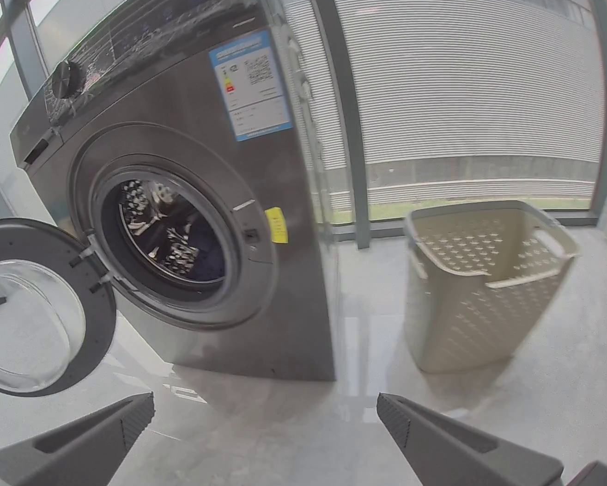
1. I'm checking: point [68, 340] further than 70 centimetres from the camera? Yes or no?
No.
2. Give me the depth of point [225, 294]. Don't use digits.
Forty-four centimetres.
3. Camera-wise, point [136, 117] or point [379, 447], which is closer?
Point [136, 117].
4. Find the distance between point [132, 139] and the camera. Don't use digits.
Twenty-eight centimetres.
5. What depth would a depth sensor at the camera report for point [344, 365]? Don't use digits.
Sixty-two centimetres.
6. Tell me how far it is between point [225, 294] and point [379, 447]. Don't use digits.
Forty-nine centimetres.
